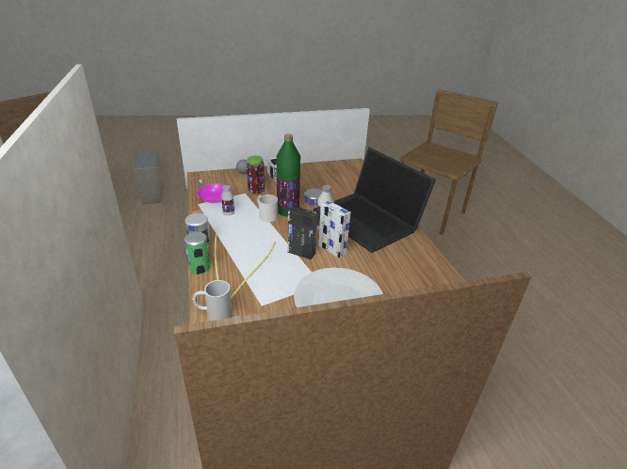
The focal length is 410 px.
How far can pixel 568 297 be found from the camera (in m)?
2.442

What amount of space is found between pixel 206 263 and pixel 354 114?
1.039 metres

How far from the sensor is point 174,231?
9.231 feet

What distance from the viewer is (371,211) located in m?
1.605

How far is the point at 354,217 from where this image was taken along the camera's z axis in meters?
1.568

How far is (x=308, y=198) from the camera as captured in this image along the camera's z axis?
164.2 cm

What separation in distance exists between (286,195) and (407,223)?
45.8 cm

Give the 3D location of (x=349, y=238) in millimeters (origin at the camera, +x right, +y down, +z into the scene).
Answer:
(129, 13, 1477)

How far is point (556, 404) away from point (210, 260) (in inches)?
64.54

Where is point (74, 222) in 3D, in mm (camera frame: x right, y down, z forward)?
(-740, -38, 1259)

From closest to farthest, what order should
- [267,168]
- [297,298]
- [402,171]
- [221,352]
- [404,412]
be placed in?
1. [221,352]
2. [297,298]
3. [404,412]
4. [402,171]
5. [267,168]

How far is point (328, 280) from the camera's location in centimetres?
127.4

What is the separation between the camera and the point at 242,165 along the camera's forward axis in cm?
180.6

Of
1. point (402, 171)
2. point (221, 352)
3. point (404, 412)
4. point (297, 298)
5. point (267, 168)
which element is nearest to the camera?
point (221, 352)

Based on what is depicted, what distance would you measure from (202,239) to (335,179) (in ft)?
2.617

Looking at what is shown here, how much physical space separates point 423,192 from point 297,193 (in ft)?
1.486

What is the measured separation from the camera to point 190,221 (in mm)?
1328

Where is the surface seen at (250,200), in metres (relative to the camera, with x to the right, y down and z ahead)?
(-0.254, -0.138, 1.664)

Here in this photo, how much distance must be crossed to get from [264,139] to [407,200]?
2.379ft

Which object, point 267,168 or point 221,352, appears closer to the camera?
point 221,352

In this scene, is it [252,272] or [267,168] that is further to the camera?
[267,168]

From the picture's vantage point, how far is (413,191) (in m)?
1.499

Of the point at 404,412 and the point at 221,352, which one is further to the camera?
the point at 404,412
